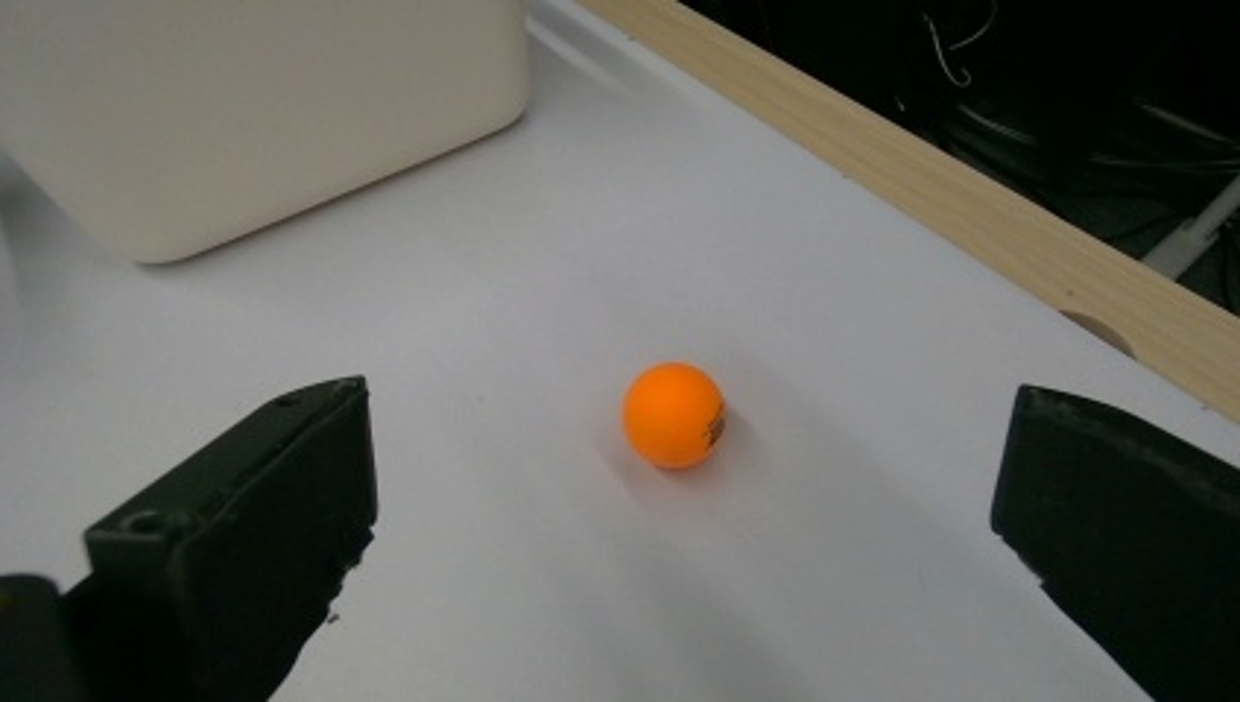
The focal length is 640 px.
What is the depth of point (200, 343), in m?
0.295
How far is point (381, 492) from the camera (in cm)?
24.7
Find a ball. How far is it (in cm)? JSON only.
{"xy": [674, 413], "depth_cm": 22.8}
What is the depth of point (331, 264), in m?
0.325
